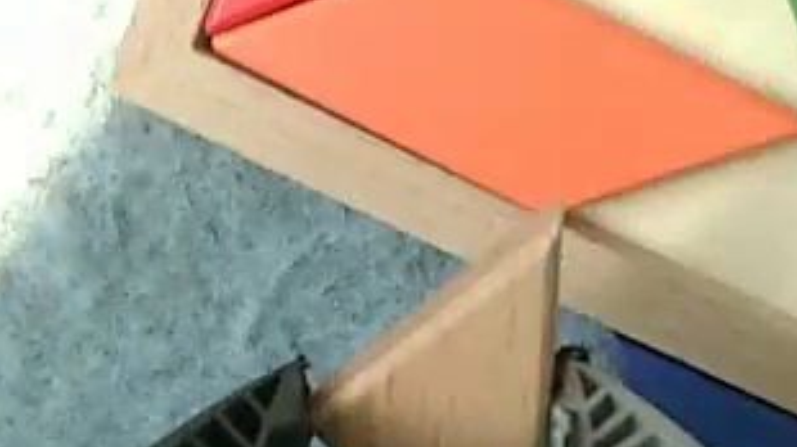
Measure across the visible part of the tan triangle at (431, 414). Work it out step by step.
Physical span ≈ 2.4 cm
Edge pixels: (314, 407), (550, 423)
Span in the image = √((550 - 314)² + (423 - 407)²) = 237 px
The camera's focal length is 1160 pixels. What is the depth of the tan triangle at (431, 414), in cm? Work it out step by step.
Depth = focal length × physical span / span in the image = 1160 × 2.4 / 237 = 11.7 cm
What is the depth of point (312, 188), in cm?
15.5
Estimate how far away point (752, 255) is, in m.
0.152
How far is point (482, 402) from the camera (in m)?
0.114
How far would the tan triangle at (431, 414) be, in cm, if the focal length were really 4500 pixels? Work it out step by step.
Depth = focal length × physical span / span in the image = 4500 × 2.4 / 237 = 45.6 cm
